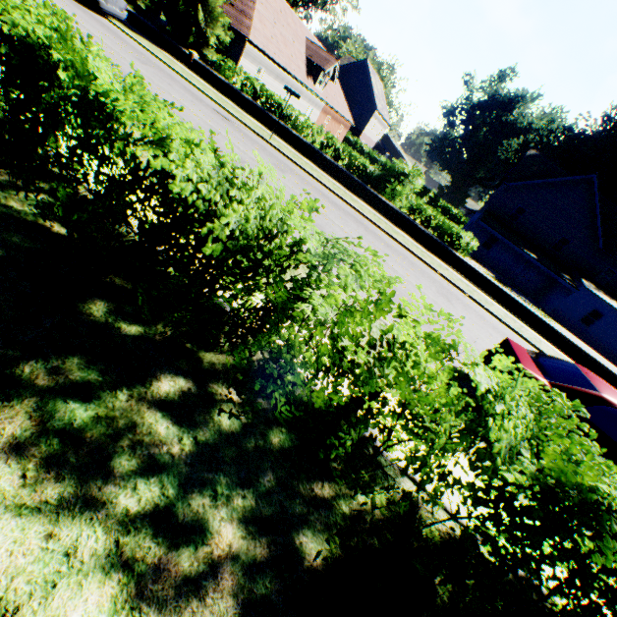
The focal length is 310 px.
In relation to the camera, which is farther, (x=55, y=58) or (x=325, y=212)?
(x=325, y=212)

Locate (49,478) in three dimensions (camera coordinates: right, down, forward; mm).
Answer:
(-1607, 1059, 1968)

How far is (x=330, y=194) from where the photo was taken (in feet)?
47.6

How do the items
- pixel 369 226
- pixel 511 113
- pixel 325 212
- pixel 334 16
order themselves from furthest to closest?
pixel 511 113
pixel 334 16
pixel 369 226
pixel 325 212

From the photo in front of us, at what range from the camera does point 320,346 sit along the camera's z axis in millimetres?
2554

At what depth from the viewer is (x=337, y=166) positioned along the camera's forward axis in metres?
17.8

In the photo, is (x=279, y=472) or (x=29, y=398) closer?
(x=29, y=398)

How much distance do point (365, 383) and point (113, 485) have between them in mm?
1842

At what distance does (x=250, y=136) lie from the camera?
568 inches

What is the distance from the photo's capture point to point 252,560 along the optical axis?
7.27 ft

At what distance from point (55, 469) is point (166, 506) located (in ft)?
2.42

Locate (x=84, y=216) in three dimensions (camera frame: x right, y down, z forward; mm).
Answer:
(-2088, -858, 2945)

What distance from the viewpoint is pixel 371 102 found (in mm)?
47101

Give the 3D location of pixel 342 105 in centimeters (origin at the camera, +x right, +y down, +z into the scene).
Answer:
(437, -2587, 4002)

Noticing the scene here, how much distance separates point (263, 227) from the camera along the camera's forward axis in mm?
2518

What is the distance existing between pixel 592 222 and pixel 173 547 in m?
39.9

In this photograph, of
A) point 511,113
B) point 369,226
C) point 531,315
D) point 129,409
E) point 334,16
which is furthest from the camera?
point 511,113

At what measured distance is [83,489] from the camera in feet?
6.61

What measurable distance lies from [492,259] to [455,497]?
1400 inches

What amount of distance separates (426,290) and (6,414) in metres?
10.6

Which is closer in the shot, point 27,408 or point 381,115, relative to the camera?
point 27,408

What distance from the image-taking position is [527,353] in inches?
241

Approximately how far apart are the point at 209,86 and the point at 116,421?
866 inches
